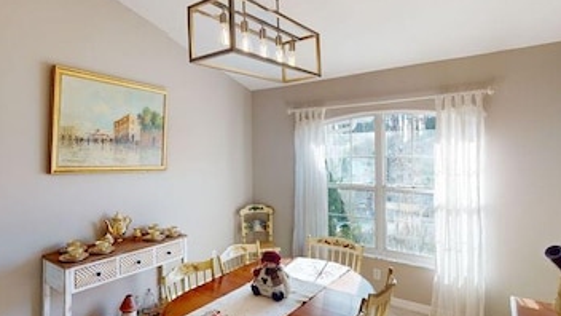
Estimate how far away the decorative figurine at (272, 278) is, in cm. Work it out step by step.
Endpoints: (273, 249), (273, 300)
Actual size ≈ 28.5 cm
Size in the image = 300 − 249 = 51 px
Focal length ≈ 340 px
Depth = focal length × actual size / size in the image = 340 × 28.5 / 51 = 190.0 cm
